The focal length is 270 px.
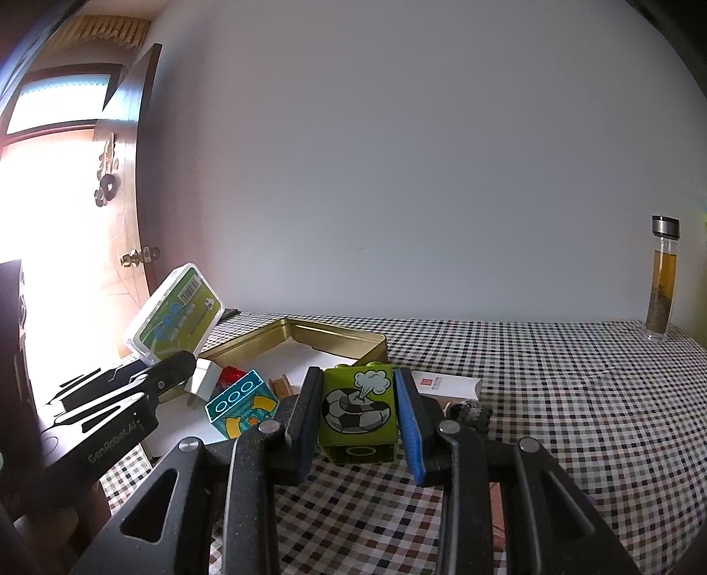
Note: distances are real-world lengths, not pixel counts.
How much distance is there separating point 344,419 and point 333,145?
1.712 feet

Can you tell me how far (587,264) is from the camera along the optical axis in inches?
13.78

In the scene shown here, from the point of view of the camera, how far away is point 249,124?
0.532 meters

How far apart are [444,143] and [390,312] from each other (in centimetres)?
33.7

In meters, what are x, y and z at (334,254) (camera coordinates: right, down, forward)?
(-0.045, -0.101, 0.546)

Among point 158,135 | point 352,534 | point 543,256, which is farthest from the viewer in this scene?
point 158,135

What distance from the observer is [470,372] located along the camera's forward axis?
307 mm

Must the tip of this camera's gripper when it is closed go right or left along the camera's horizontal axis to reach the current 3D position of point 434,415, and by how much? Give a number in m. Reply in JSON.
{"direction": "right", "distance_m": 0.025}

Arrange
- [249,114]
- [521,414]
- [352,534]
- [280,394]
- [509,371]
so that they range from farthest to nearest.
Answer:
[249,114] → [509,371] → [280,394] → [521,414] → [352,534]

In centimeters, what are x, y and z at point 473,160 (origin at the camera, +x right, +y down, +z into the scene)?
(19.8, -24.5, 38.7)

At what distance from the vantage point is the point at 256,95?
499 mm

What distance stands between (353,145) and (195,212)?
538mm

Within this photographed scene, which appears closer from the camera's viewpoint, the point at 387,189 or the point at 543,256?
the point at 543,256

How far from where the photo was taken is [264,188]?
1.870ft

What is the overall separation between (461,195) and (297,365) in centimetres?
38.0

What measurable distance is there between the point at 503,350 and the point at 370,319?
0.262 m

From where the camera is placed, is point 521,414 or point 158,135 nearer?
point 521,414

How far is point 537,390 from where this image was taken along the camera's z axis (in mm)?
243

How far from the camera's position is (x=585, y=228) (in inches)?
13.18

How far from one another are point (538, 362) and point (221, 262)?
2.505ft

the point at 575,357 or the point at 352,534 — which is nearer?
the point at 352,534

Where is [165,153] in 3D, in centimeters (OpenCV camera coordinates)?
(-69.7, -55.0, 69.1)

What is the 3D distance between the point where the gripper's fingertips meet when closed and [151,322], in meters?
0.135

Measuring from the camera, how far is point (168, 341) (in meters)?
0.146

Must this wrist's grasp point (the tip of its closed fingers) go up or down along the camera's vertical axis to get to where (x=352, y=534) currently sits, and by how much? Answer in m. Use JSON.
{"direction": "down", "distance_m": 0.114}

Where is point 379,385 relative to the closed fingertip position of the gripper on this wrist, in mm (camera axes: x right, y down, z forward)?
(9, -2, -17)

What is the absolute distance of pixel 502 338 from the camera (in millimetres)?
379
